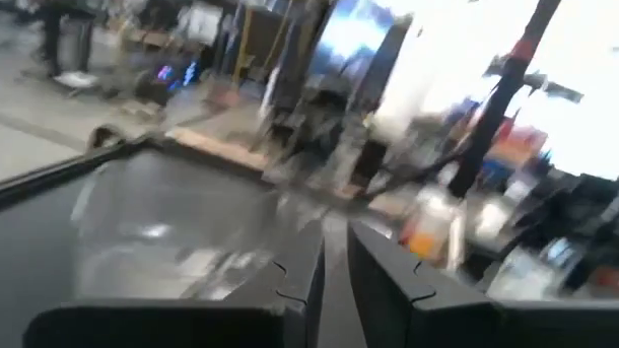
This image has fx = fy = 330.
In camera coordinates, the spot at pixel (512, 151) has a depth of 3.3 m.
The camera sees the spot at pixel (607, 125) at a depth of 3.0 m.
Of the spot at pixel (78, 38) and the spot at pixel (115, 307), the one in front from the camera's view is the spot at pixel (115, 307).
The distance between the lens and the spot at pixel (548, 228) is 0.8 m.
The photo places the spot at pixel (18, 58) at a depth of 3.8 m.
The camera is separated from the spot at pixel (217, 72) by 4.1 m.
